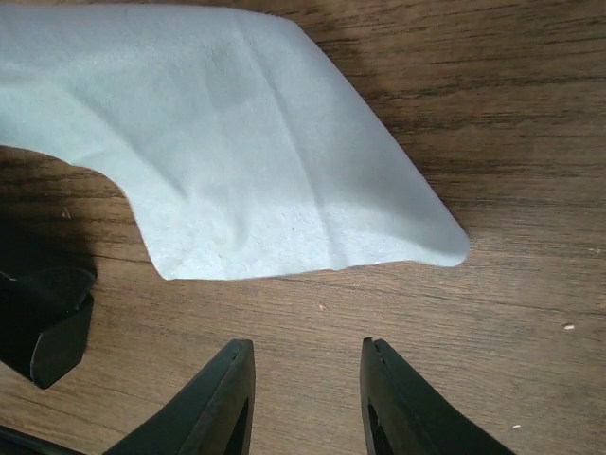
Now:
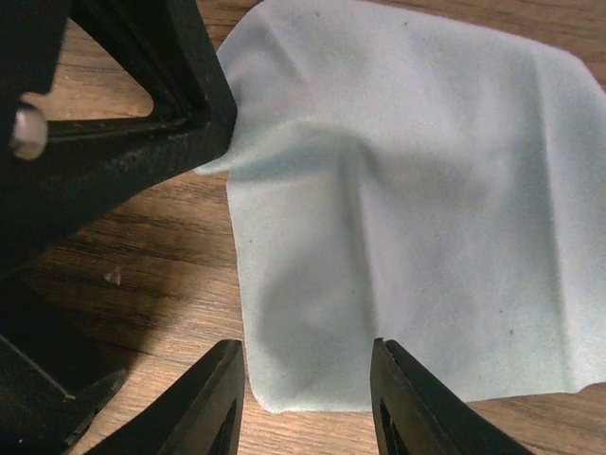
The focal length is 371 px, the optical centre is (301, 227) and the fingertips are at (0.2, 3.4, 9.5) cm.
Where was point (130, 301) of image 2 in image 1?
[79, 227]
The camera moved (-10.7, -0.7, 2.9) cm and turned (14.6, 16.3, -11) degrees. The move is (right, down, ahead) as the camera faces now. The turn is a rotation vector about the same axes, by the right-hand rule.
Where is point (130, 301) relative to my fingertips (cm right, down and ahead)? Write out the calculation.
Match in image 1: (79, 227)
Lens distortion: small
Corrected for the turn = (79, 227) rotated by (-14.6, -16.3, 11) degrees = (-111, 269)
Shift in x = -111 - 130 = -241 px
Pixels from centre = -111 - 301 = -412 px
Depth = (focal length * move right - pixels from centre * move ahead) / shift = (371 * (-10.7) - (-412) * 2.9) / (-241) = (-3969.7 - (-1194.8)) / (-241) = -2774.9 / (-241) = 11.5 cm
Right of the camera = (x - centre x) * depth / focal length = (130 - 301) * 11.5 / 371 = -5.3 cm
Down from the camera = (y - centre y) * depth / focal length = (301 - 227) * 11.5 / 371 = 2.3 cm
Offset = (right, down, depth) - fingertips = (-5.3, 2.3, 11.5) - (0.2, 3.4, 9.5) = (-5.5, -1.1, 2.0) cm
Between the fingers? no
